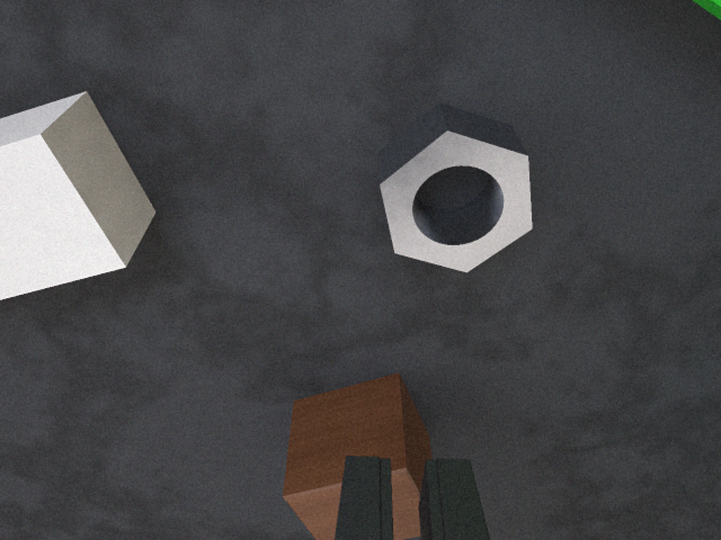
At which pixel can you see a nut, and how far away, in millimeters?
[471,221], 146 millimeters

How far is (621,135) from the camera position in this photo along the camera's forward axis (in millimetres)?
142

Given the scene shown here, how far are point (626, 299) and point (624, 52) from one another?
0.072 m

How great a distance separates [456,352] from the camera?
183 millimetres

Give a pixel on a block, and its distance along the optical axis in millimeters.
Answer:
(355,431), 175 millimeters

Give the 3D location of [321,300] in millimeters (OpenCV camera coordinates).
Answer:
(-11, 9, 171)

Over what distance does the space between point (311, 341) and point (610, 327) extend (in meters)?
0.089

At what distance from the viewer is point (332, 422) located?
0.594 feet

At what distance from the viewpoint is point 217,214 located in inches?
6.09

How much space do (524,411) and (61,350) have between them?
14.8 cm

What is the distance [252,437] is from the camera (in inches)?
8.12

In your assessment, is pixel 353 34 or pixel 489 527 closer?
pixel 353 34

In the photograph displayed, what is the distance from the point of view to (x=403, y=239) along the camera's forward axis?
0.139m

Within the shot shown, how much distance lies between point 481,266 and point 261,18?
84mm

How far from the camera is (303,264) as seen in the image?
164 mm

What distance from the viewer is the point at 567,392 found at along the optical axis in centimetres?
19.4

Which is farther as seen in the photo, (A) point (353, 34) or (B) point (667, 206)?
(B) point (667, 206)

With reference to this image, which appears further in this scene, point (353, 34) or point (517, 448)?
point (517, 448)

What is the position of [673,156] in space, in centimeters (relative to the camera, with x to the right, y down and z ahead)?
(7.6, -2.7, 14.6)
